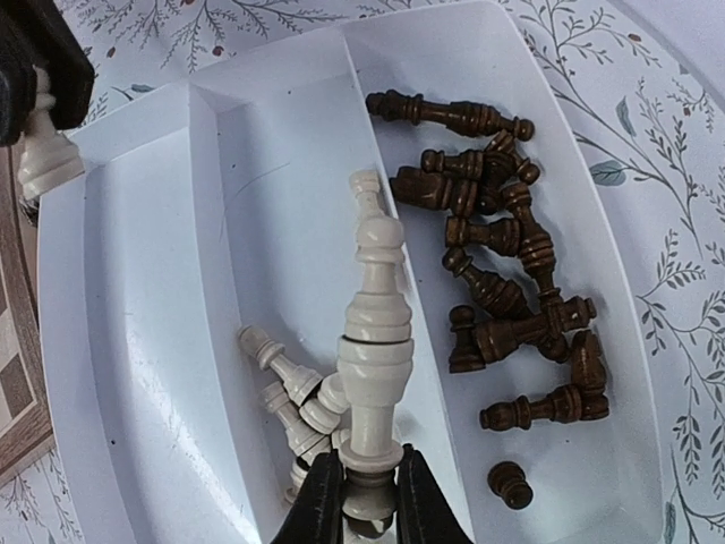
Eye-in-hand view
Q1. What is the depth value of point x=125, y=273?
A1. 0.183 metres

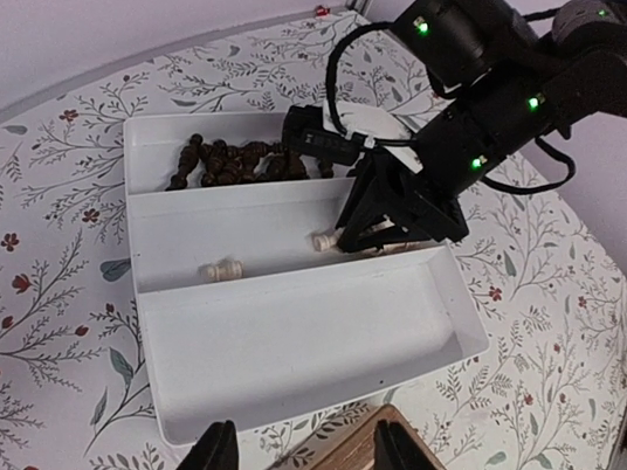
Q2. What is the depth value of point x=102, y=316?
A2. 0.259 metres

